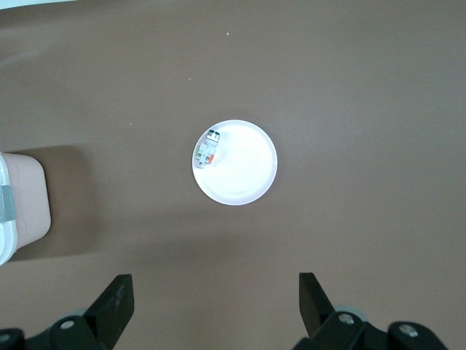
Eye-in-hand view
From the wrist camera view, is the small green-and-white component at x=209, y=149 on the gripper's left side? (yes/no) yes
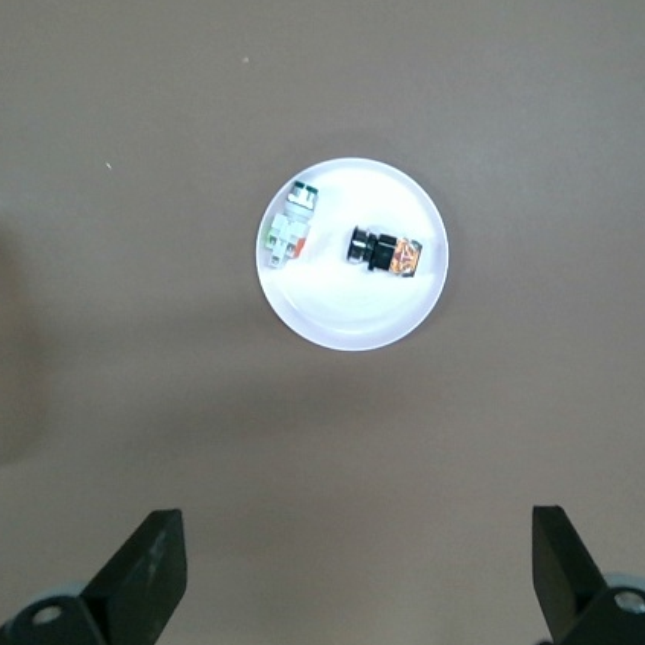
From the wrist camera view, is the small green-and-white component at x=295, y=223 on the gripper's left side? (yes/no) yes
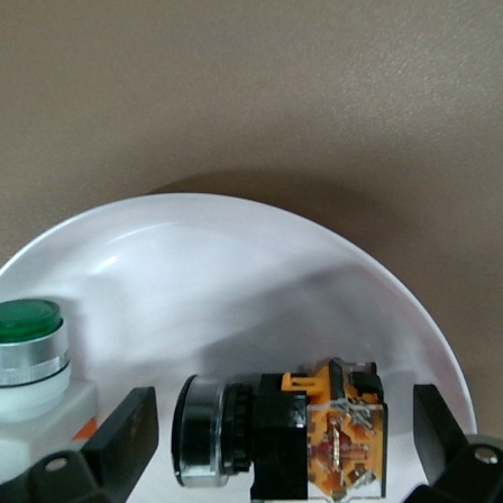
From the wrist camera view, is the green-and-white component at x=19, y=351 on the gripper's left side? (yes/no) yes
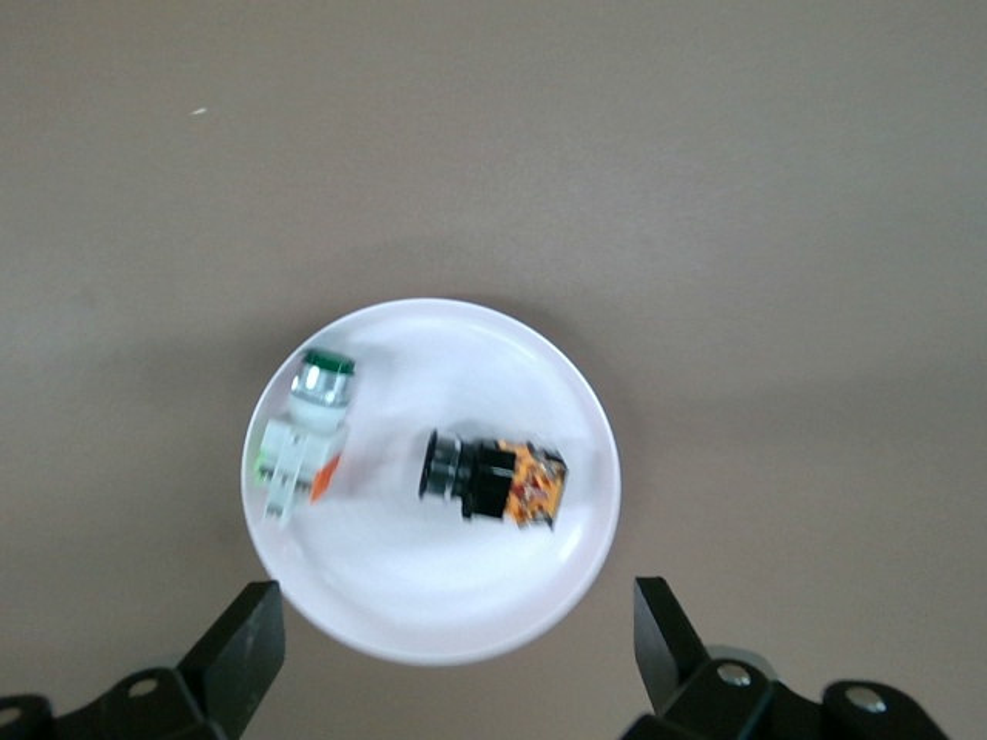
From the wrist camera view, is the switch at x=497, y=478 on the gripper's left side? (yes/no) no
